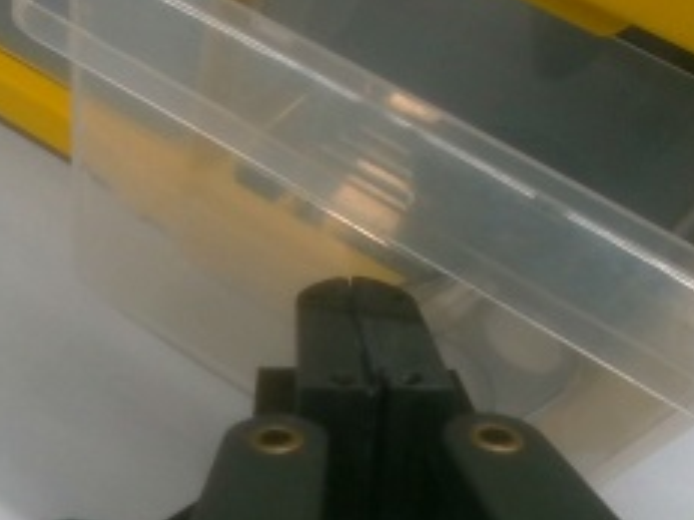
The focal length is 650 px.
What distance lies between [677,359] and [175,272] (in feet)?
0.31

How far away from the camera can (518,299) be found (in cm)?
7.9

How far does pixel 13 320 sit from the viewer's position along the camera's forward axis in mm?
160

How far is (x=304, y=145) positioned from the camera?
0.263ft

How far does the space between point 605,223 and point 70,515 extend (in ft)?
0.40

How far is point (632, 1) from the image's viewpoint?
11.6cm

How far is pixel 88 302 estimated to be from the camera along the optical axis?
17.1 centimetres

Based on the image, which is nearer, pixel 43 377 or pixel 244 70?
pixel 244 70

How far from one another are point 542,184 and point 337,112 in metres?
0.02

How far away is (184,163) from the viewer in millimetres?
102

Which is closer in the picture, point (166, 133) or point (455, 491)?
point (455, 491)

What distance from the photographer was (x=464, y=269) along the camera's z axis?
80 millimetres

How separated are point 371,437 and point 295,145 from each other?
37 mm

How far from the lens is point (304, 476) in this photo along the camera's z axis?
0.208ft

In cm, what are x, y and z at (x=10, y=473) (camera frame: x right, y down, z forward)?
(-7.4, 4.7, 13.5)

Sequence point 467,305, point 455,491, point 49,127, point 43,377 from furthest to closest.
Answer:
1. point 49,127
2. point 43,377
3. point 467,305
4. point 455,491

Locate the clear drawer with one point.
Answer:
(437, 208)

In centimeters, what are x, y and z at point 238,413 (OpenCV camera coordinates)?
(-2.8, 3.9, 16.3)
